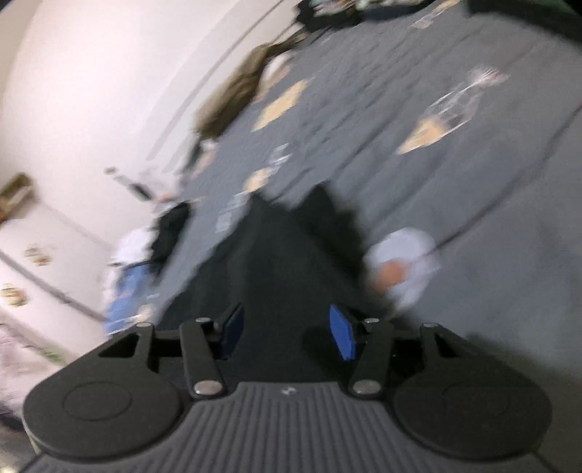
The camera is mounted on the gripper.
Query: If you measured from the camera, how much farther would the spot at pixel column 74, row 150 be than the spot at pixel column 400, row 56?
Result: Just about 1.26m.
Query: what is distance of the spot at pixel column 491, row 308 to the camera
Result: The depth is 0.11m.
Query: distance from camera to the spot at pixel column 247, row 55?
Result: About 1.21m from the camera.
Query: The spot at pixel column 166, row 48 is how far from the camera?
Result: About 1.23m.
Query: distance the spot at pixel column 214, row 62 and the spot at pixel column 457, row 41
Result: About 1.55m, straight-line.
